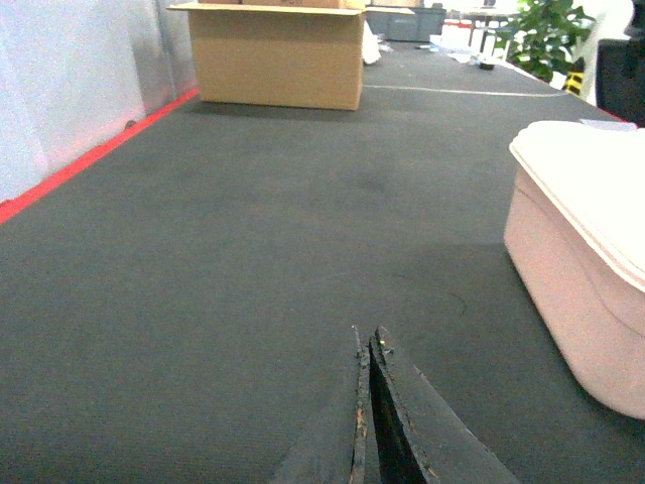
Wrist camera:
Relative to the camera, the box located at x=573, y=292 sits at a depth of 35.5 centimetres.
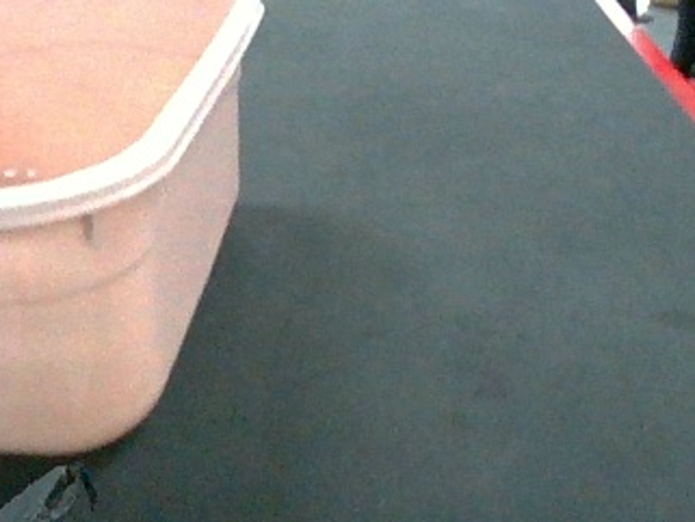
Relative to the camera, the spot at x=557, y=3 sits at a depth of 118.3 centimetres.
